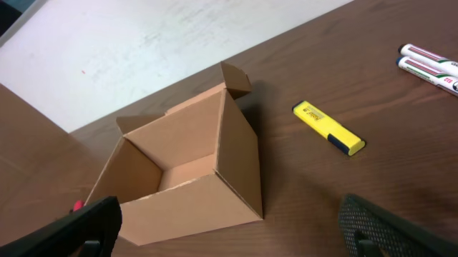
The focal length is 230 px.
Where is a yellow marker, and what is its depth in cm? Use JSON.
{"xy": [348, 143], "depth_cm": 25.0}
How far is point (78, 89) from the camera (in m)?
0.790
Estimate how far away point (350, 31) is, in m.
0.422
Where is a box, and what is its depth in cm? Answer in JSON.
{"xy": [180, 174], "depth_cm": 39.1}
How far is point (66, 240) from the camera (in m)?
0.066
